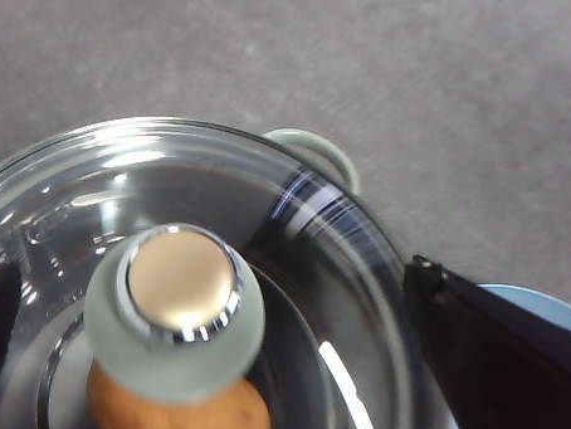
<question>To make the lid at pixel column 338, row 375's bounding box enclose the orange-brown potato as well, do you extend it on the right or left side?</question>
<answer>left</answer>
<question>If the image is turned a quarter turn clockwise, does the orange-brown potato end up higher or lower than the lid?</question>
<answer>higher</answer>
